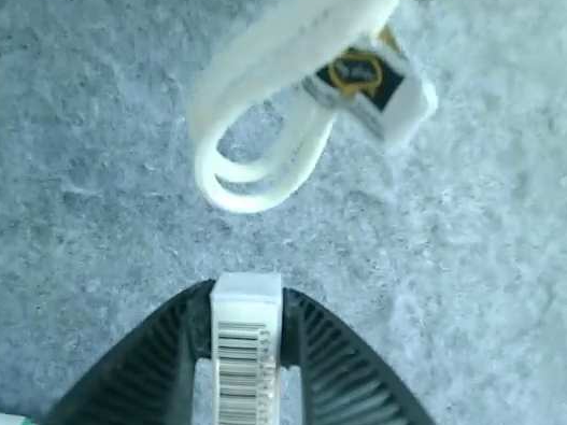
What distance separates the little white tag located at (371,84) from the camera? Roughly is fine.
The depth is 98 millimetres.
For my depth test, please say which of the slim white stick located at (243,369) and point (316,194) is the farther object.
It's point (316,194).
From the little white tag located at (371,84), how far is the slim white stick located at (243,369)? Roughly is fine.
Looks like 71 millimetres.
